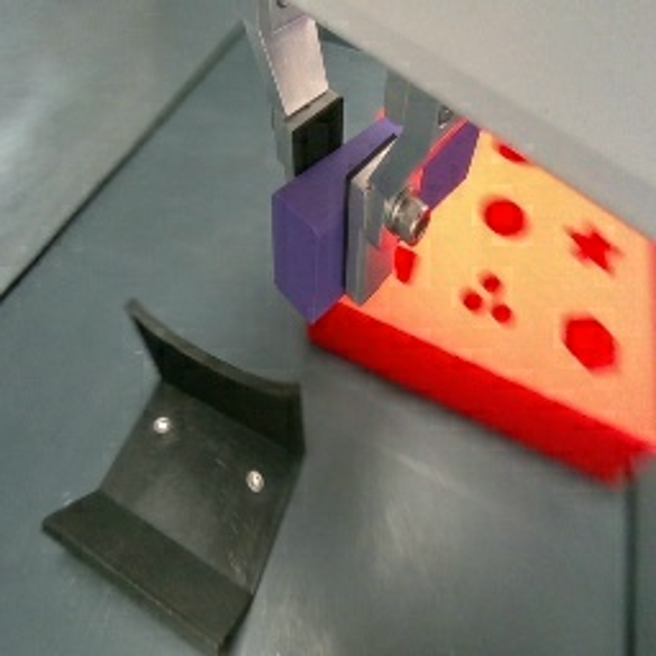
Am I right that pixel (29, 167) is closer to the camera than pixel (457, 321), or not? no
depth from camera for pixel (372, 411)
Tell me briefly. The camera's distance to pixel (372, 411) comes out to 29.8 centimeters.
Do you think pixel (547, 267) or pixel (557, 101) is closer to the camera? Use a full sentence. Between pixel (547, 267) and pixel (557, 101), the one closer to the camera is pixel (557, 101).
Is pixel (326, 465) farther from the camera than pixel (326, 57)? no
Tell me the distance between pixel (457, 321) and pixel (29, 167). Tell me briefly. The Euclidean distance from pixel (457, 321) to pixel (29, 167) measures 39.0 centimeters.
